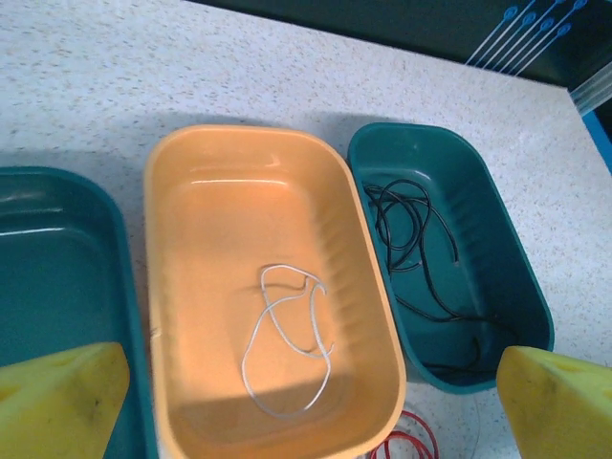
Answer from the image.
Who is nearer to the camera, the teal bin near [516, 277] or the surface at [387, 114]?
Going with the teal bin near [516, 277].
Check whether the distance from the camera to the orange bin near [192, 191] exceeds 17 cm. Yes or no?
Yes.
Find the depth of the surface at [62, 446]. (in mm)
About 72 mm.
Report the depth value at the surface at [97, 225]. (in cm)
Maybe 26.9 cm.
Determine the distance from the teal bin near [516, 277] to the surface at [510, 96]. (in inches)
Roughly 14.6 in.
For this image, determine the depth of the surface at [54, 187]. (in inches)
9.5 in, roughly.
